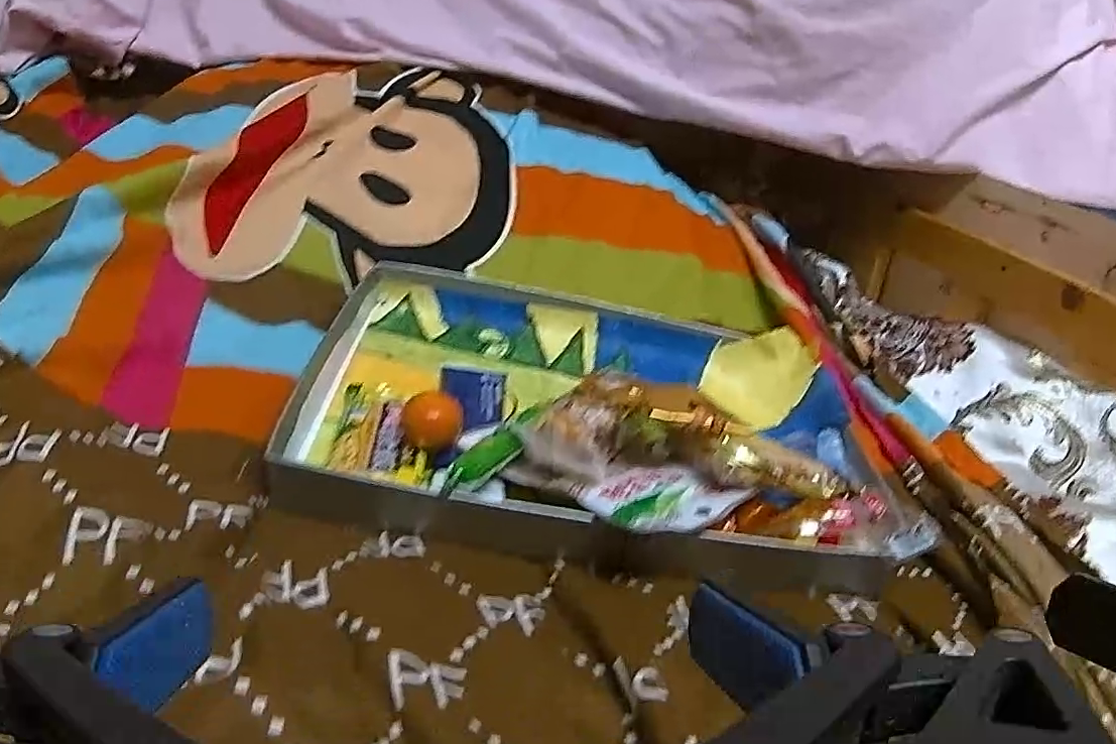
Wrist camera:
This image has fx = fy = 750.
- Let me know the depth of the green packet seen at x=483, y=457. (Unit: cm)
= 37.8
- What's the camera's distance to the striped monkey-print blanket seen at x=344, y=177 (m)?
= 0.621
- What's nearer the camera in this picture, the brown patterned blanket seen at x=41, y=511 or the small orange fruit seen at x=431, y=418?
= brown patterned blanket
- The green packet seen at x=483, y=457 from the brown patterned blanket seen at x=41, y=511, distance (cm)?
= 21.3
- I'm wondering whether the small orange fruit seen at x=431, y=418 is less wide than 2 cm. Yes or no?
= no
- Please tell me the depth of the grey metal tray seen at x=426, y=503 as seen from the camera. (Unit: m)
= 0.366
